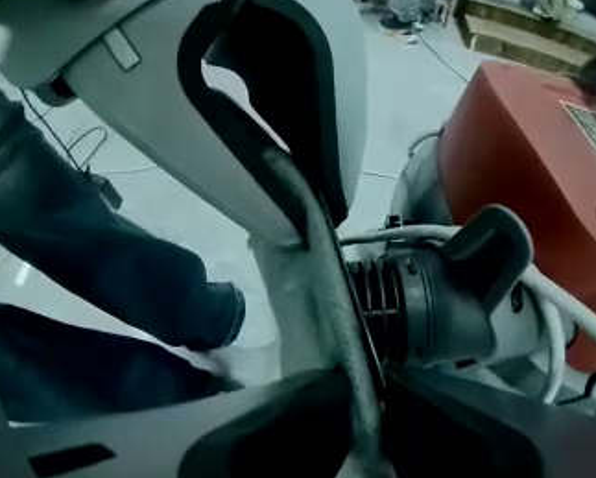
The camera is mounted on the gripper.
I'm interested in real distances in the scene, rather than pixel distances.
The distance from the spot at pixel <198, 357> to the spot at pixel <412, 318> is 51.4 cm.
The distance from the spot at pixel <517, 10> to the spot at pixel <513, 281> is 197.7 cm.
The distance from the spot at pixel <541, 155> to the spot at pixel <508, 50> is 157.1 cm.
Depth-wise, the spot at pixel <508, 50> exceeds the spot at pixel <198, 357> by 44.1 cm.
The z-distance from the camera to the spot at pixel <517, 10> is 97.8 cm.
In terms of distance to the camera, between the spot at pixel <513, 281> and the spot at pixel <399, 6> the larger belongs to the spot at pixel <399, 6>.
